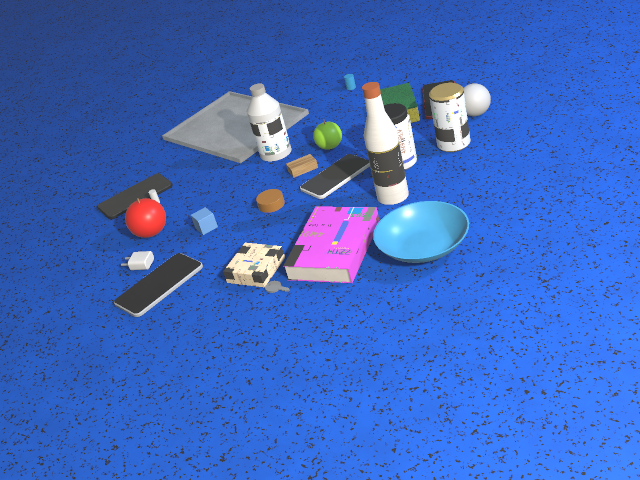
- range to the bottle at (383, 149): 5 feet
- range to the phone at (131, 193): 6 feet
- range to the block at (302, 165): 6 feet
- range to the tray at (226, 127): 7 feet
